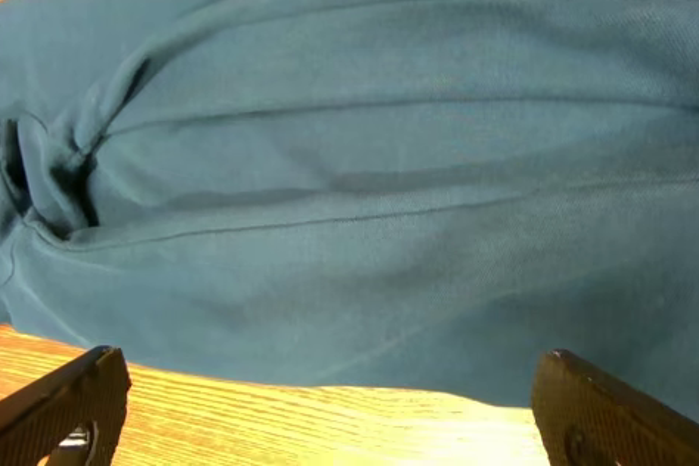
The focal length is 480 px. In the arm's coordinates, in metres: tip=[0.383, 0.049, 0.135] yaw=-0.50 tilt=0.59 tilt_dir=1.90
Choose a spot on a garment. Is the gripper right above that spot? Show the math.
Garment: at (394, 161)
Going straight down, the gripper lands at: (467, 260)
Offset right in the image ≈ -0.037 m
Offset up in the image ≈ 0.047 m
Image right, in the arm's axes = (cos(yaw), sin(yaw)) = (cos(-0.50), sin(-0.50)) = (0.878, -0.479)
Image up, in the arm's axes = (-sin(yaw), cos(yaw)) = (0.479, 0.878)
Move = offset right × image right + offset up × image up = -0.037 × (0.878, -0.479) + 0.047 × (0.479, 0.878) = (-0.010, 0.059) m
New position = tip + move = (0.383, 0.049) + (-0.010, 0.059) = (0.373, 0.108) m
Distance to move = √((-0.010)² + 0.059²) = 0.060 m
Lined up (within 0.02 m)? 0.060 ≥ 0.02, so no
